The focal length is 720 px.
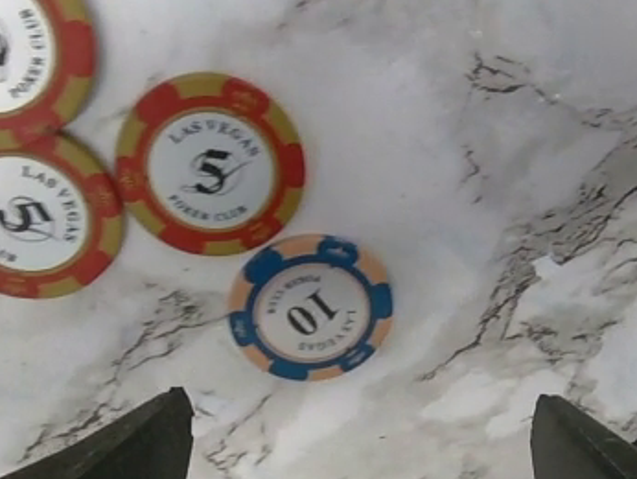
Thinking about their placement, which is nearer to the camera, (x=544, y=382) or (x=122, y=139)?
(x=122, y=139)

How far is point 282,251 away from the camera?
0.559 ft

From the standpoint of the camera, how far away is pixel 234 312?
17.6 cm

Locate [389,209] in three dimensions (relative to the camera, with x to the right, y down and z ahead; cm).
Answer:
(1.7, -0.7, 16.9)

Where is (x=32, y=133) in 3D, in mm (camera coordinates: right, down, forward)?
(-56, -20, 150)

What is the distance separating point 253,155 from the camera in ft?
0.52

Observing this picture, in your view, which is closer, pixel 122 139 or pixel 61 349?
pixel 122 139

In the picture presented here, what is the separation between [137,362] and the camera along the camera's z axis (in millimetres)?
181

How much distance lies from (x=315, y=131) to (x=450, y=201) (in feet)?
0.12

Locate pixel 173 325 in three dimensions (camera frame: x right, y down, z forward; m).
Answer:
(-0.035, 0.021, 0.177)

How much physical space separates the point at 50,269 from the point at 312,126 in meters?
0.07

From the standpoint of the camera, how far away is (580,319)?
18.7cm

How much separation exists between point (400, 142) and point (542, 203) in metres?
0.04

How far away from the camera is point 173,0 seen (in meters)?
0.15

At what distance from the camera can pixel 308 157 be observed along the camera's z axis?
0.534 feet

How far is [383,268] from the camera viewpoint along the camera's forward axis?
0.577ft

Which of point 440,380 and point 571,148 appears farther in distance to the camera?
point 440,380

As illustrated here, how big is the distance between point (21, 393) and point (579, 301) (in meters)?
0.14

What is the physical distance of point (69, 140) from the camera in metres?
0.15

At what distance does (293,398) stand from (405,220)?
0.187 feet
